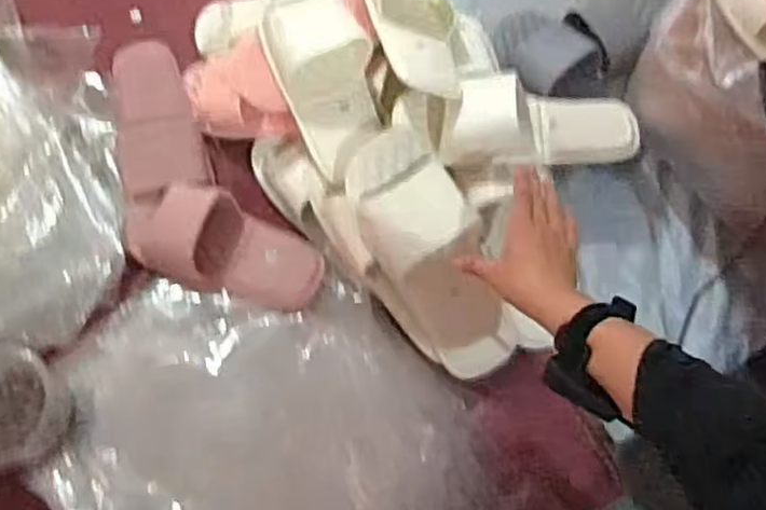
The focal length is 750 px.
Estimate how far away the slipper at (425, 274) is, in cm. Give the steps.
Opposite edges: (361, 146), (506, 362)
Actual span across the line of sight ≈ 27.1 cm
Apparent span = √((506 - 361)² + (362 - 146)²) = 260 px
Depth = focal length · actual span / apparent span = 750 · 27.1 / 260 = 78.2 cm
